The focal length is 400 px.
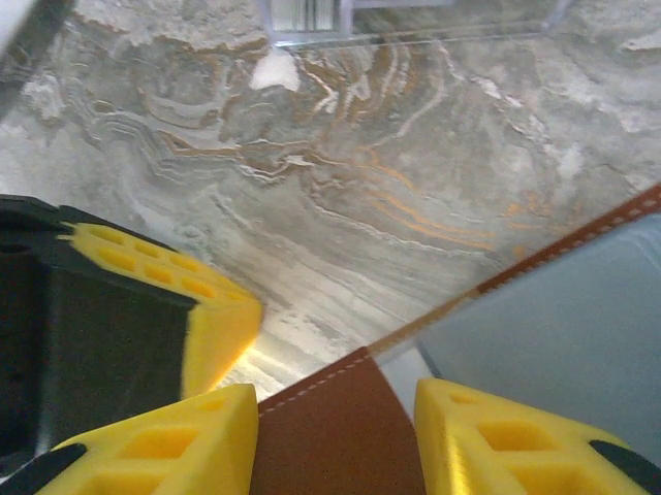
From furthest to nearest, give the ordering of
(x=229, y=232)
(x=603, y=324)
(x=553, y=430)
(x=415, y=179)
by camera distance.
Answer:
(x=229, y=232) > (x=415, y=179) > (x=603, y=324) > (x=553, y=430)

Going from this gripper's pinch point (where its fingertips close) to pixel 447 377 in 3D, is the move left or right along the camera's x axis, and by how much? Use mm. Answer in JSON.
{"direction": "right", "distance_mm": 33}

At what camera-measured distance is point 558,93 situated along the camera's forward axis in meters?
0.112

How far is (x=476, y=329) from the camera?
0.116 metres

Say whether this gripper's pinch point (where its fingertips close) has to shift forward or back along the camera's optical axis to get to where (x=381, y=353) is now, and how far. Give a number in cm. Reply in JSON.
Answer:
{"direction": "forward", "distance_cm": 3.4}

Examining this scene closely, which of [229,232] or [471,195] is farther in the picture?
[229,232]

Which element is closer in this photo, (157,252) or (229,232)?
(157,252)

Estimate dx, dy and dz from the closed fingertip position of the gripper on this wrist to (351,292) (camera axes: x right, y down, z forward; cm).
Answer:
(0.5, -2.1, 4.0)

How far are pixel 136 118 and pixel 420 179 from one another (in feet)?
0.432

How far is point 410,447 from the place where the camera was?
11.1 centimetres

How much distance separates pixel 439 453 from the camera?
0.076m

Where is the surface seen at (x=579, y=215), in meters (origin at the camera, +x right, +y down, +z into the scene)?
(0.067, -0.009, 0.108)

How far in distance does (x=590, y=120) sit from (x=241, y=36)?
127 mm

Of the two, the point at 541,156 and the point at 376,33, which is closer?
the point at 541,156

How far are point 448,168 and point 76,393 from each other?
0.387ft

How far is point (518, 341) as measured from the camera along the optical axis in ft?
0.366

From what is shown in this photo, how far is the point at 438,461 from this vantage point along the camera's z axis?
0.077m

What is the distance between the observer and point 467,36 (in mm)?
123

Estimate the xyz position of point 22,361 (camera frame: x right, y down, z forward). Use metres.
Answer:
(-0.074, 0.027, 0.096)

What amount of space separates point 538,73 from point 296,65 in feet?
0.265

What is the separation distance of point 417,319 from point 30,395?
0.105 meters

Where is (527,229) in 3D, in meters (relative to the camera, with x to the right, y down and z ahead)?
(0.055, -0.005, 0.113)

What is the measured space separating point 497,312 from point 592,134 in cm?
5.5

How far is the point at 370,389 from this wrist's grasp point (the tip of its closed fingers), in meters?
0.034

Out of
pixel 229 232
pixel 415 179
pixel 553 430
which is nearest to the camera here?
pixel 553 430

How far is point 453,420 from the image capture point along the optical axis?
0.232 feet

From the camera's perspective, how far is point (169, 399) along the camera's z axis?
0.111m
